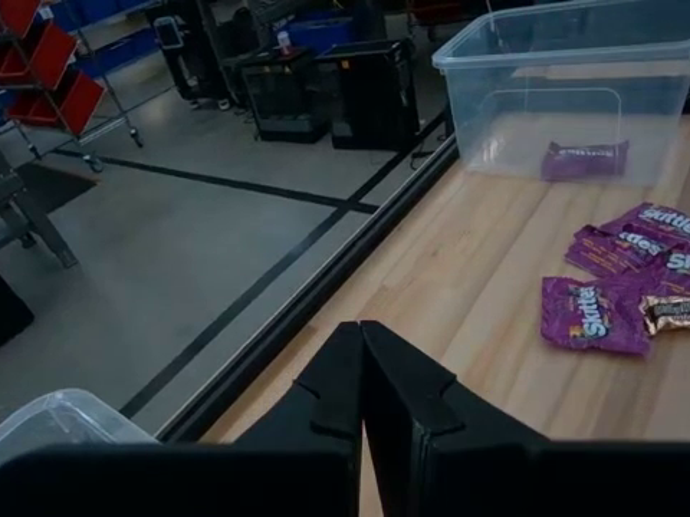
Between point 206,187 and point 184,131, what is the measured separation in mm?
1209

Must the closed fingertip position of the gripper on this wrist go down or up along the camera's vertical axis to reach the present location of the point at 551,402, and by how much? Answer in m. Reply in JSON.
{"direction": "down", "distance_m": 0.082}

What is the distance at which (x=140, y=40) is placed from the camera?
4757 mm

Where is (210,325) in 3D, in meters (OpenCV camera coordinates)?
(-0.525, 0.261, 1.779)

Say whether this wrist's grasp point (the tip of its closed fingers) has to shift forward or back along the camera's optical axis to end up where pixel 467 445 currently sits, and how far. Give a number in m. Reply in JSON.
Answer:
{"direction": "back", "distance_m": 0.054}

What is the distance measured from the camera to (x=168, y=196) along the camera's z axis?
280.5 centimetres

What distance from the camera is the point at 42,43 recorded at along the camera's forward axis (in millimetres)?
2952

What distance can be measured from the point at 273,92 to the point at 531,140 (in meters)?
2.602

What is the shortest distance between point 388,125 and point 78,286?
1.821m

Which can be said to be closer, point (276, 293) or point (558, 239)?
point (558, 239)

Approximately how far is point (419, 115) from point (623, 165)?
248.0 centimetres

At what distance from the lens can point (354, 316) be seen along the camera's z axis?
0.444 metres

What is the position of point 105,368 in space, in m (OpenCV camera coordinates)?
(-0.918, 0.422, 1.713)

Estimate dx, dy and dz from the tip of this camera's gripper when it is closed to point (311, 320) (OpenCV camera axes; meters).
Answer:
(-0.036, 0.041, 0.341)

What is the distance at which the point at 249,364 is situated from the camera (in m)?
0.407

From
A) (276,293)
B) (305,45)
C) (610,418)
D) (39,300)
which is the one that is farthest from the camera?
(305,45)

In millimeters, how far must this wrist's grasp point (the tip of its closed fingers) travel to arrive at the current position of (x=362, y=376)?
30

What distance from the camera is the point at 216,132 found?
11.544 ft

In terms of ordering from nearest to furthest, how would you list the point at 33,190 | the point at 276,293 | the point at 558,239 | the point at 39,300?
the point at 558,239 < the point at 276,293 < the point at 39,300 < the point at 33,190

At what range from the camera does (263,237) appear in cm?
219.2

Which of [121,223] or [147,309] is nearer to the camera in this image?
[147,309]

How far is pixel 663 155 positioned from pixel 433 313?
28.4 centimetres

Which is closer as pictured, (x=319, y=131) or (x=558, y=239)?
(x=558, y=239)

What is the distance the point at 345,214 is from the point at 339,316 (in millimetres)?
1767

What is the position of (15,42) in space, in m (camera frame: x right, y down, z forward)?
(-2.118, -1.391, 2.826)

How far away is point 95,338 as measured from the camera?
1869 millimetres

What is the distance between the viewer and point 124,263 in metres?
2.295
